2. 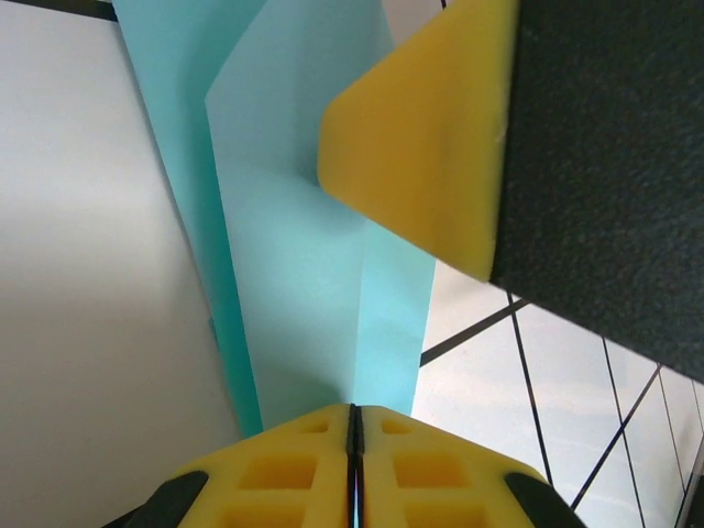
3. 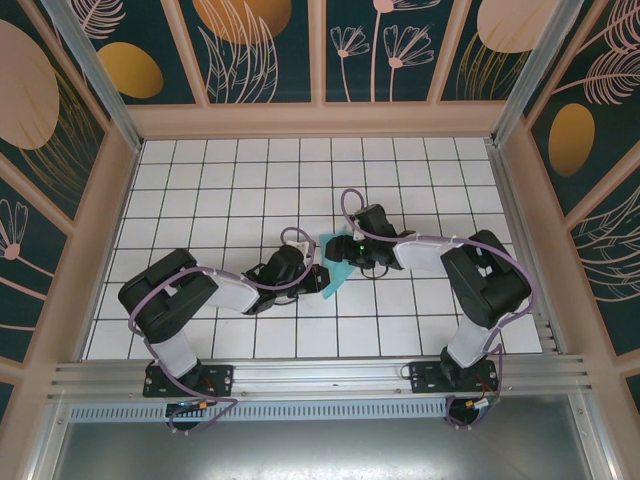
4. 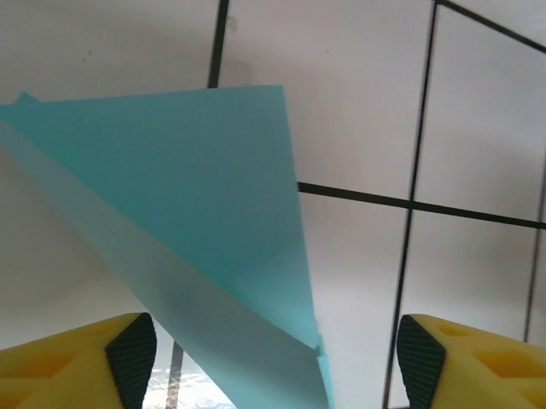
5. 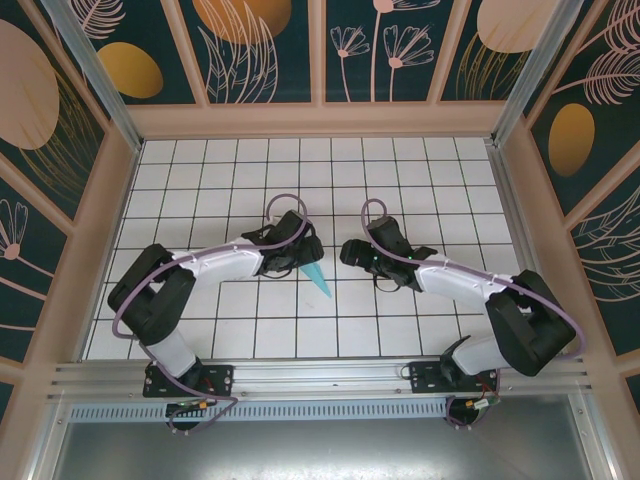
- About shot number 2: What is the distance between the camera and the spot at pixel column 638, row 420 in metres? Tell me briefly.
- Approximately 0.283 metres.
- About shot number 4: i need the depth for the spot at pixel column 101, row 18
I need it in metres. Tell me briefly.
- That's 0.109 metres.
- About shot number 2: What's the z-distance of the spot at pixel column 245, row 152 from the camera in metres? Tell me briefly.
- 0.085 metres, roughly.
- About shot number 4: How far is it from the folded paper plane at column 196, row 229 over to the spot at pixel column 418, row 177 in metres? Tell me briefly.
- ~0.108 metres
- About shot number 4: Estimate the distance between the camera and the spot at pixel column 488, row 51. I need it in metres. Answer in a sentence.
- The camera is 0.175 metres from the spot at pixel column 488, row 51.
